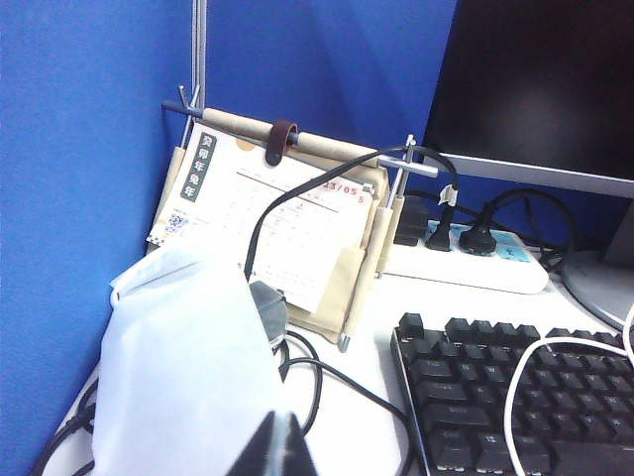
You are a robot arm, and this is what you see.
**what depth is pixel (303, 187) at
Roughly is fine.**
0.33 m

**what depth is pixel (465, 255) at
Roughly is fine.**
0.48 m

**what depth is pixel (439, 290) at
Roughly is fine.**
0.47 m

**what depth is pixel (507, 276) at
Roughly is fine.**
0.48 m

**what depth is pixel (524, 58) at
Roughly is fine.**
0.36 m

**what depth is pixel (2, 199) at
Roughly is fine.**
0.20 m

